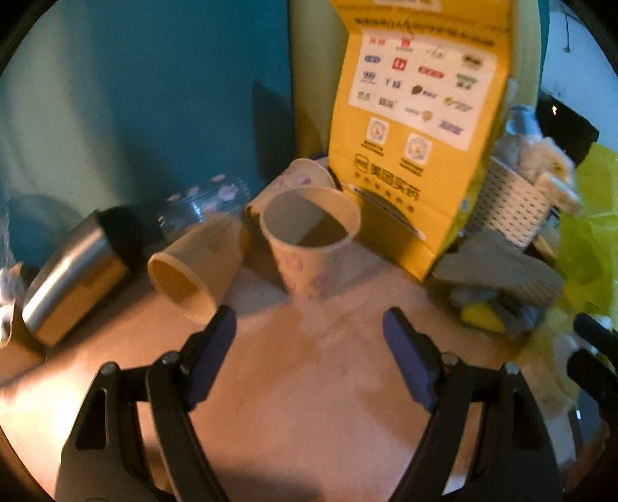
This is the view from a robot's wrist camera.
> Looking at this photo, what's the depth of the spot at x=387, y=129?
16.0 cm
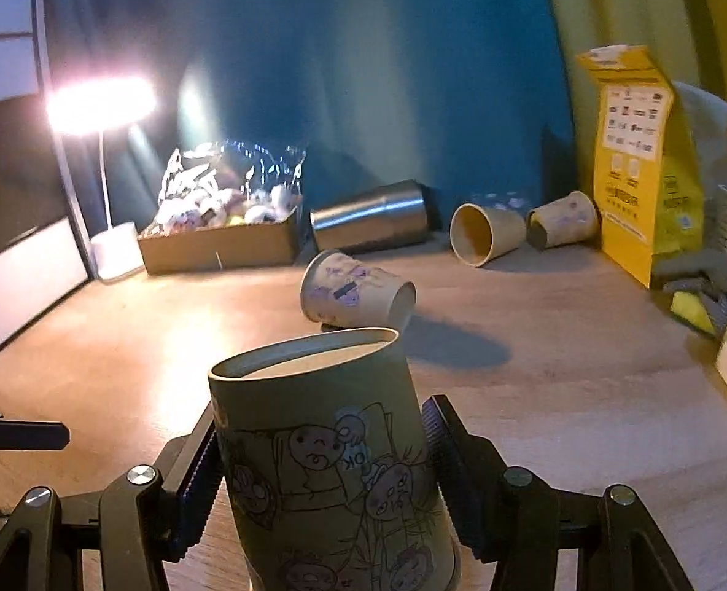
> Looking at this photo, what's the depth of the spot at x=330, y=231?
49.5 cm
